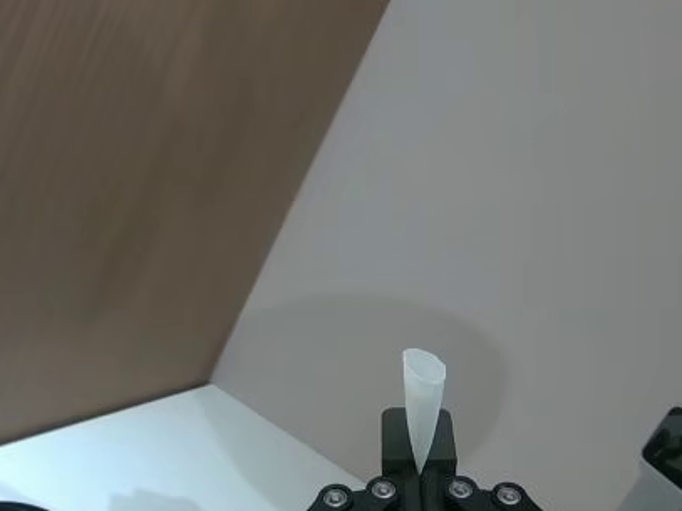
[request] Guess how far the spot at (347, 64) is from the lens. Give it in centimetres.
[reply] Depth: 78.2 cm.
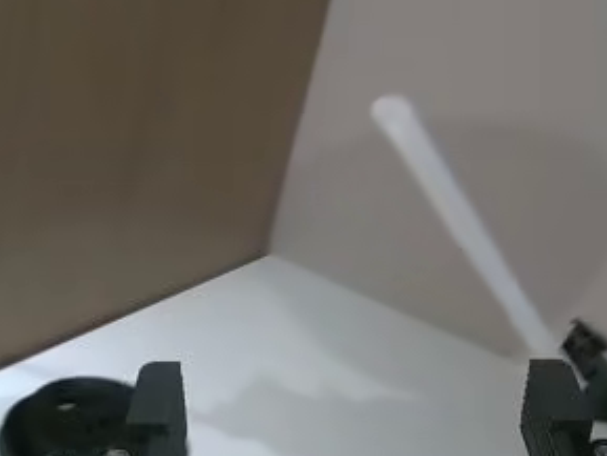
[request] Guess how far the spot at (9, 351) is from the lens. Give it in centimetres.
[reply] Depth: 61.5 cm.
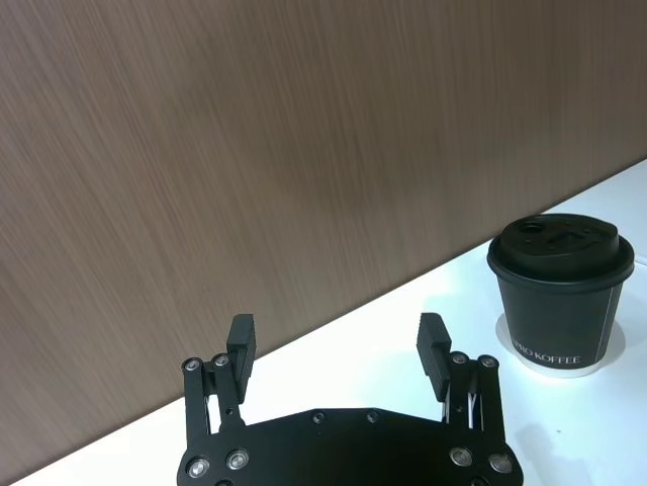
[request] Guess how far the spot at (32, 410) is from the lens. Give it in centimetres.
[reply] Depth: 33.9 cm.
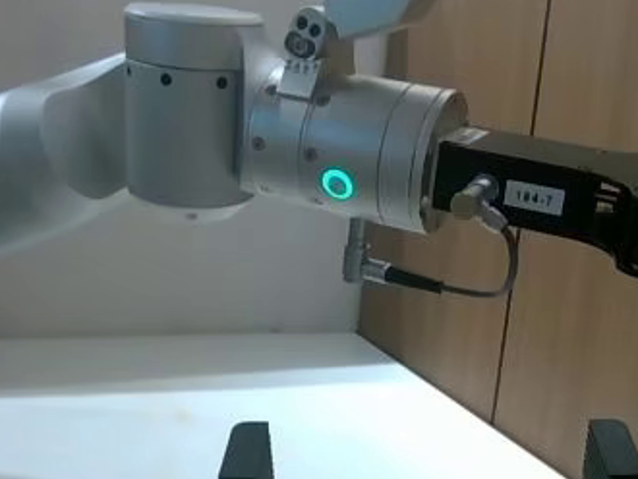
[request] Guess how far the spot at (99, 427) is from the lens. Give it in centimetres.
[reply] Depth: 72.5 cm.
